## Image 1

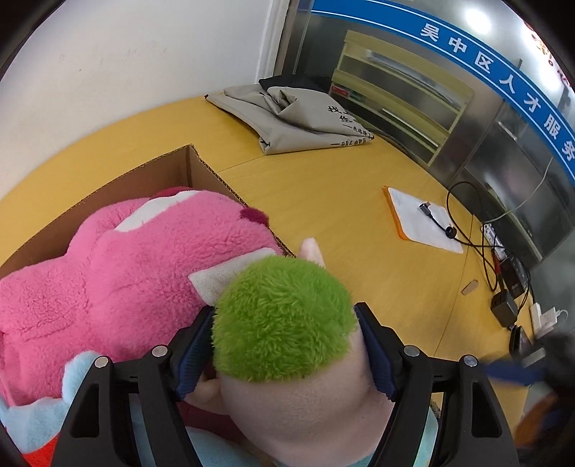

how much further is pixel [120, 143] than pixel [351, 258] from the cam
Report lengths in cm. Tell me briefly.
by 6.0 centimetres

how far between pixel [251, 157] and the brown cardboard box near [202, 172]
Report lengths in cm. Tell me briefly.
Roughly 17.7 centimetres in a straight line.

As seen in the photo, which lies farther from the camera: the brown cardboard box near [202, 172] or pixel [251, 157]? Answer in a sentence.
My answer is pixel [251, 157].

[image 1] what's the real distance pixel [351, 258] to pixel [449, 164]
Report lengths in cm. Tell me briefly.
About 48.6 centimetres, straight-line.

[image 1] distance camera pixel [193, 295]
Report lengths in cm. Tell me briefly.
Approximately 9.5 centimetres.

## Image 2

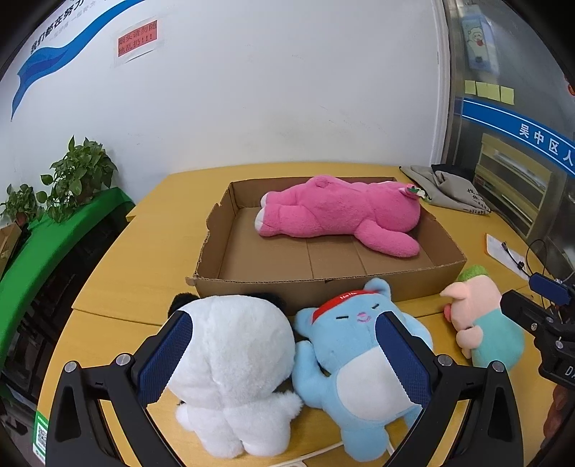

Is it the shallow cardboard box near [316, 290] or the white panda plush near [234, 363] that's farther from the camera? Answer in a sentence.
The shallow cardboard box is further.

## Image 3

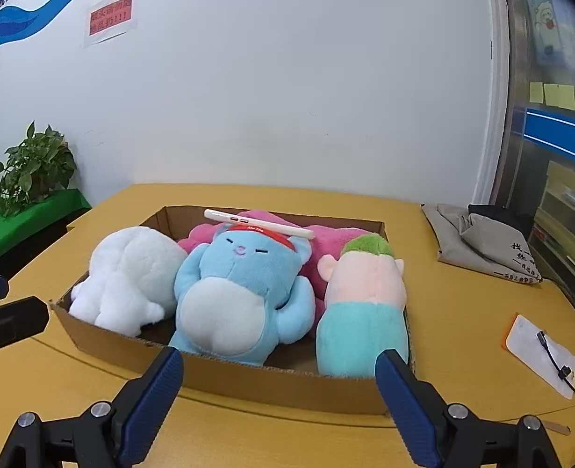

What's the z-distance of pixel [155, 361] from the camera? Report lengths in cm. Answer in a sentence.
It's roughly 9.3 centimetres from the lens.

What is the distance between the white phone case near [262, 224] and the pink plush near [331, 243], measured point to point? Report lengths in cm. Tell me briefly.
Looks like 10.2 centimetres.

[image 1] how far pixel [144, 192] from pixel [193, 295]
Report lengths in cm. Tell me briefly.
About 16.3 centimetres apart.

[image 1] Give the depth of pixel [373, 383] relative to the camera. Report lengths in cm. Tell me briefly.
Roughly 7.0 centimetres.

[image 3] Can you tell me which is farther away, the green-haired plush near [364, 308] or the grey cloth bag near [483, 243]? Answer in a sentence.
The grey cloth bag lies farther out.

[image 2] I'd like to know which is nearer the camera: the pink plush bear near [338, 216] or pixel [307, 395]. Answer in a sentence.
It looks like pixel [307, 395] is nearer.

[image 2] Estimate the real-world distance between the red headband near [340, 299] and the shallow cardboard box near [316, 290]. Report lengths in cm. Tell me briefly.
roughly 4.1 centimetres

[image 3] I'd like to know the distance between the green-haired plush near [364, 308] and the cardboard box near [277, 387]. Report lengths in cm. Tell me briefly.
Around 11.8 centimetres, point to point.

